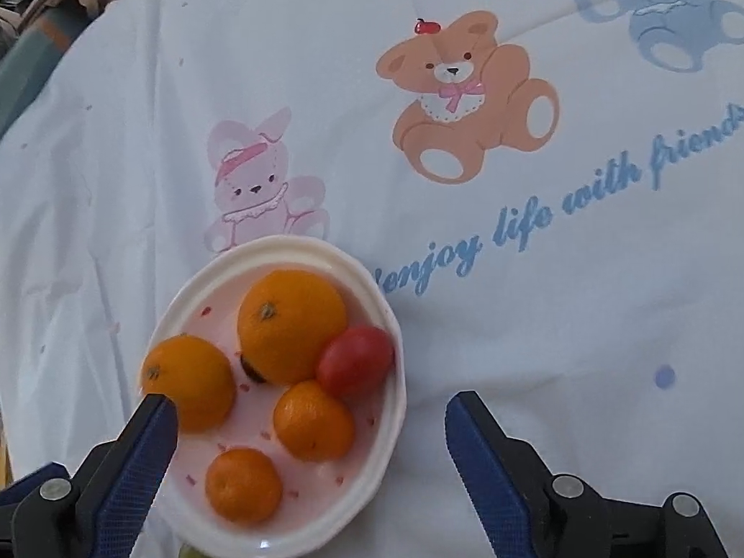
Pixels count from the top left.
[request] Is the red tomato at pixel [355, 365] broader than 0.09 meters?
[reply] Nope
[request] The red tomato at pixel [355, 365] is the target. Which way does the small orange at pixel [183, 369] have to move in the image to reach it, right or left?
[reply] Right
